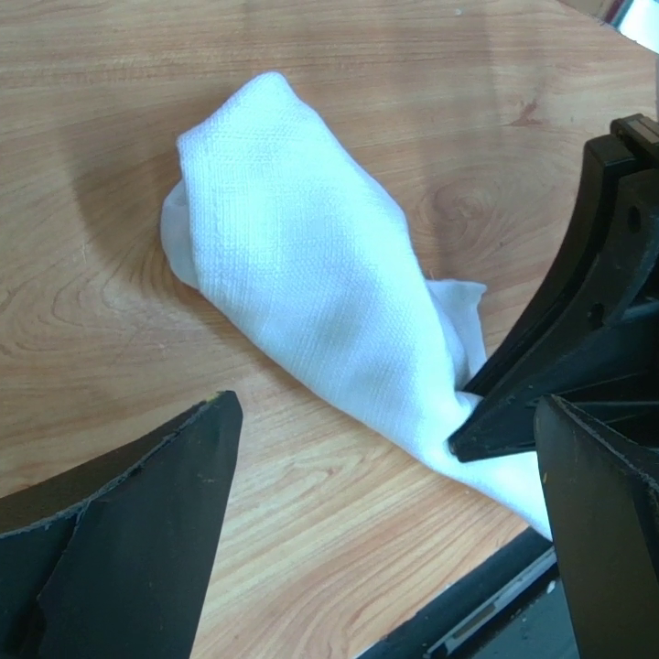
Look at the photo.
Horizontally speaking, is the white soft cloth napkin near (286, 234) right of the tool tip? no
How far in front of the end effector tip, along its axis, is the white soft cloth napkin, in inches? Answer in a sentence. Along the tool axis, the white soft cloth napkin sits beyond the tool tip by 2.1 inches.
